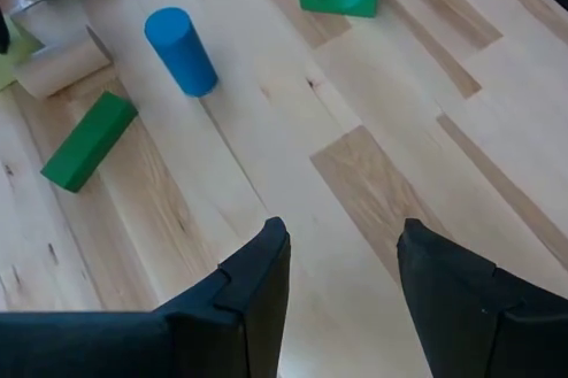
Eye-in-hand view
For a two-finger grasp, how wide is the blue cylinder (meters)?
0.03 m.
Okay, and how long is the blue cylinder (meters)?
0.06 m.
